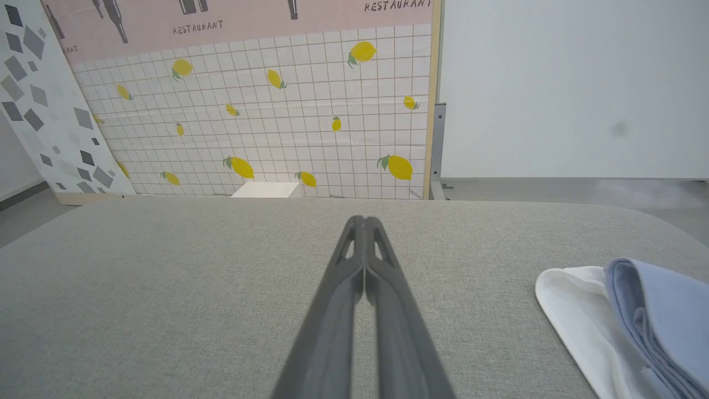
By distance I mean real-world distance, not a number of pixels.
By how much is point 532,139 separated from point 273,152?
0.935m

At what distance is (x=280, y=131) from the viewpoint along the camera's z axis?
932 mm

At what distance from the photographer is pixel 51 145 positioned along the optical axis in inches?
45.06

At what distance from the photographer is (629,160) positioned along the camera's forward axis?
3.127 feet

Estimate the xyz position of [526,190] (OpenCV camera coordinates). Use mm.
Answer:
(680, -34, 1077)

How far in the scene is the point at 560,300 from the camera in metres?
0.243

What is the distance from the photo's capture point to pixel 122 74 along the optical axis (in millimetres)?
917

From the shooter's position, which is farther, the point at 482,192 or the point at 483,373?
the point at 482,192

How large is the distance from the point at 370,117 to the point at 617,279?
736mm

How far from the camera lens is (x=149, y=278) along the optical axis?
0.313 metres

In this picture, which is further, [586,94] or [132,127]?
[132,127]

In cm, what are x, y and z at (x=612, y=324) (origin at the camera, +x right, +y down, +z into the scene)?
(21.5, 10.5, 22.0)

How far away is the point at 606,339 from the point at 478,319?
0.316 ft

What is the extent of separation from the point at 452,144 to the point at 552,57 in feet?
1.324

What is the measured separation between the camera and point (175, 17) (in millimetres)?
795

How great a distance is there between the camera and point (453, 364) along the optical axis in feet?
0.672

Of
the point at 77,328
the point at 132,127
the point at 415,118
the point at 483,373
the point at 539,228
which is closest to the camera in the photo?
the point at 483,373

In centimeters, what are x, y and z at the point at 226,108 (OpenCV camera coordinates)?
(-44.1, -30.8, 92.3)

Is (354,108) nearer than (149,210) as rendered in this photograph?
No

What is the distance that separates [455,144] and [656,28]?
0.666m

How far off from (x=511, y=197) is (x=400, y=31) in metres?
0.746

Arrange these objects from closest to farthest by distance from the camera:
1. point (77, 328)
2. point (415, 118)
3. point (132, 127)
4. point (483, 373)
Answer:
point (483, 373) → point (77, 328) → point (415, 118) → point (132, 127)

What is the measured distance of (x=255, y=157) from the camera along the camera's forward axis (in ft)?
3.292
